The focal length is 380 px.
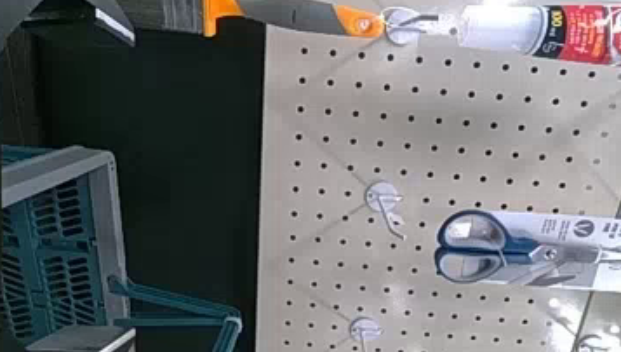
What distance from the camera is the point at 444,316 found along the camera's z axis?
0.450 meters

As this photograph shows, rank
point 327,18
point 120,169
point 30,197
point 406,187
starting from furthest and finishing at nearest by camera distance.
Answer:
point 120,169 → point 406,187 → point 30,197 → point 327,18

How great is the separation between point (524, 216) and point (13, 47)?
0.526 meters

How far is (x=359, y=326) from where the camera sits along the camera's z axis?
0.458 m

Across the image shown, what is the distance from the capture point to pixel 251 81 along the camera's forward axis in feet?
1.340

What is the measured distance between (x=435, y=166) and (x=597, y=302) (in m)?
0.265

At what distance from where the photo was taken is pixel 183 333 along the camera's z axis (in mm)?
494

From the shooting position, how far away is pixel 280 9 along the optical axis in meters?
0.297

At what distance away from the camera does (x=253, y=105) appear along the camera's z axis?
41.5cm

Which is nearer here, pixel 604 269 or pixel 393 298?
pixel 604 269

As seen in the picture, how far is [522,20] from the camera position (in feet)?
0.901

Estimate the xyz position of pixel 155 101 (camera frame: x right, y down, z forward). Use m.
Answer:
(-0.169, -0.081, 0.420)

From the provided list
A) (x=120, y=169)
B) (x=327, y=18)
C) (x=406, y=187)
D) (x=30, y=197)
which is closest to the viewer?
(x=327, y=18)

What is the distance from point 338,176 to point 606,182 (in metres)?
0.290

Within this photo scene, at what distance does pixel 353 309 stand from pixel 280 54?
30.5cm

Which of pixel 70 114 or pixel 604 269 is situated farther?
pixel 70 114

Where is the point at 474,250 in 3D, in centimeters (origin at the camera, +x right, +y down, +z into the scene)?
(14.9, 6.8, 33.7)

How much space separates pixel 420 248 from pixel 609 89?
25.1cm

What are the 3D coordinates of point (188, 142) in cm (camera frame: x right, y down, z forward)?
(-13.7, -3.8, 43.0)

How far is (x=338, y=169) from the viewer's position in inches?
16.28

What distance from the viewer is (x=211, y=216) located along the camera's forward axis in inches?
17.77

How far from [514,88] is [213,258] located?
388 millimetres

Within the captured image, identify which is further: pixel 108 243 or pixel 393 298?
pixel 393 298
